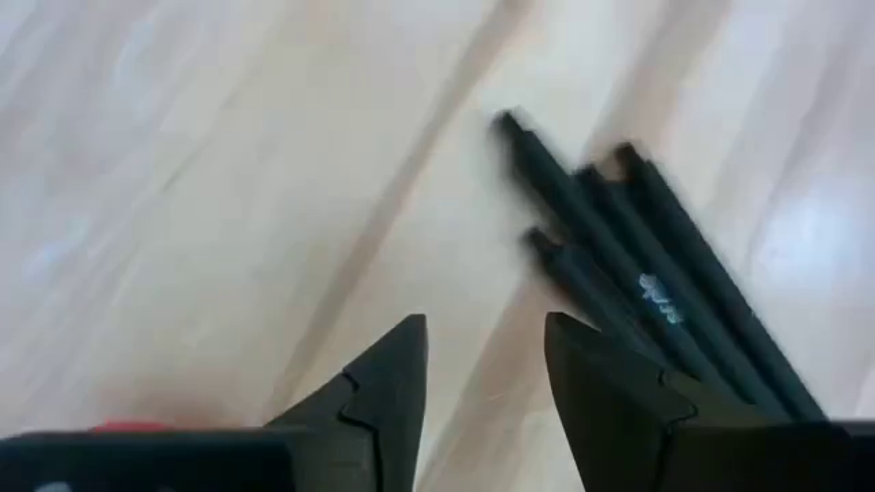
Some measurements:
1. What lateral correction lines the TCP up with the black pens at <643, 295> in cm? Answer in JSON. Use signs: + is right.
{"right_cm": 4.7}
2. What's the depth of the black pens at <643, 295> in this frame in cm? Answer in JSON.
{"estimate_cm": 12.5}
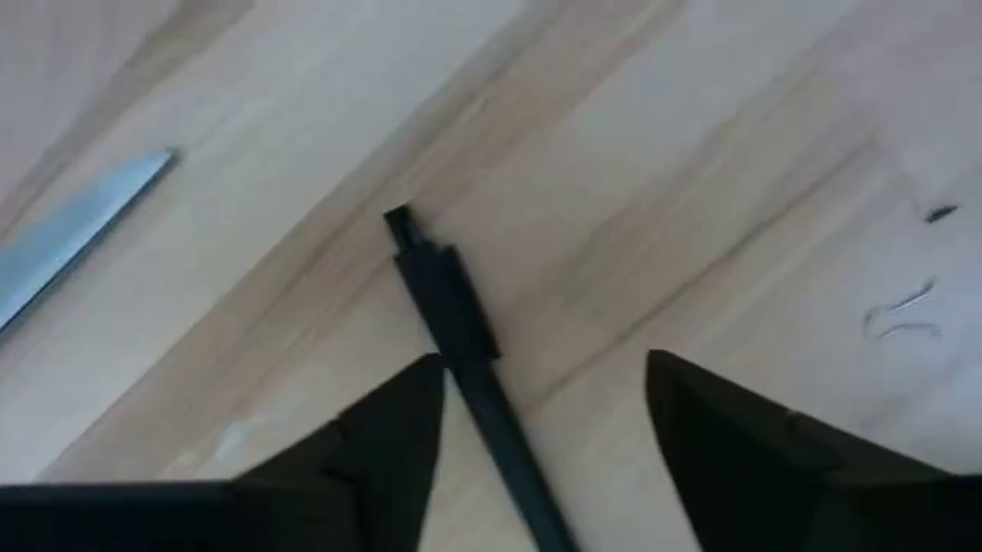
3. What lateral correction lines the TCP up with the black pen at <462, 328> in cm? Answer in JSON. Count right as positive.
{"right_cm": -1.8}
4. What's the depth of the black pen at <462, 328> in this frame in cm? Answer in JSON.
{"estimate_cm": 11.7}
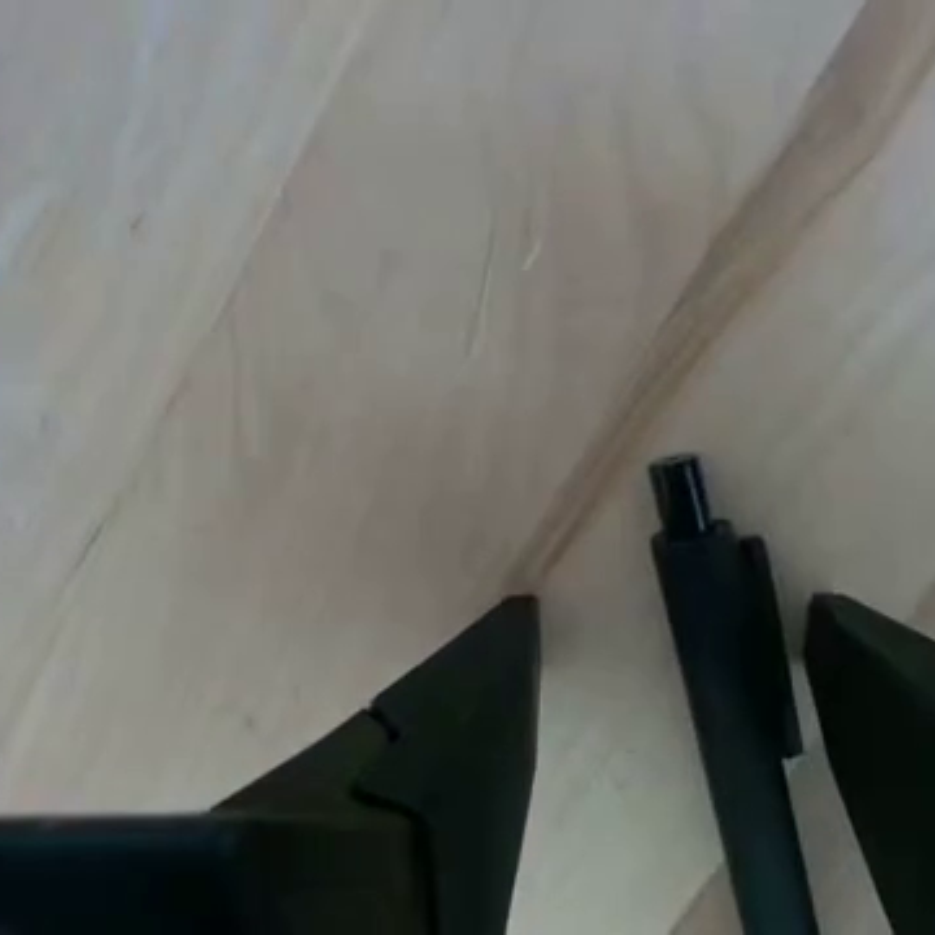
5. What lateral correction lines the TCP up with the black pen in cm? Answer in JSON. Use signs: + is right.
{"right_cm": 0.5}
6. What's the depth of the black pen in this frame in cm? Answer in JSON.
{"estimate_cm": 9.2}
